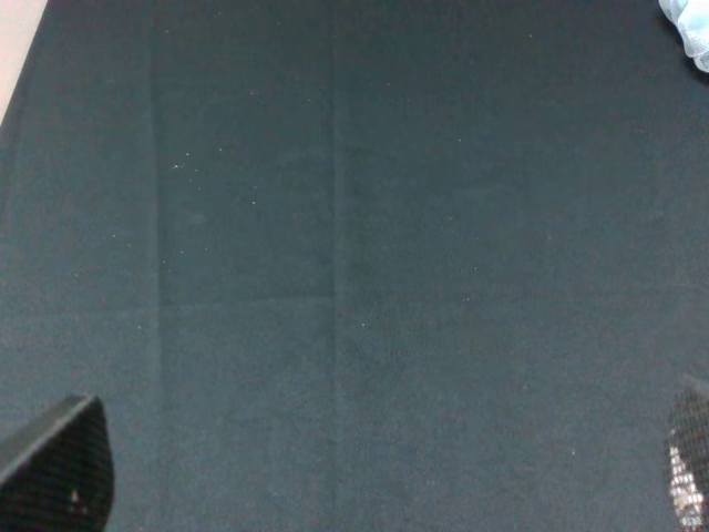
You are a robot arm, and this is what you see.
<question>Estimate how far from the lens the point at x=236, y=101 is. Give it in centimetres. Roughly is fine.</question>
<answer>47 centimetres</answer>
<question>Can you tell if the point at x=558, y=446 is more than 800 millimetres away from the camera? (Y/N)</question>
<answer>N</answer>
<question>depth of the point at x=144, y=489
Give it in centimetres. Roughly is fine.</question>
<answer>34 centimetres</answer>
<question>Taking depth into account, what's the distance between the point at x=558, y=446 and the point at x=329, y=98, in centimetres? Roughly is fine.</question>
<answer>28 centimetres</answer>
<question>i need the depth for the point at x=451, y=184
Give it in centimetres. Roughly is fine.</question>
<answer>44 centimetres</answer>
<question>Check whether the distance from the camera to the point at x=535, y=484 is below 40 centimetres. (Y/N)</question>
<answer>Y</answer>
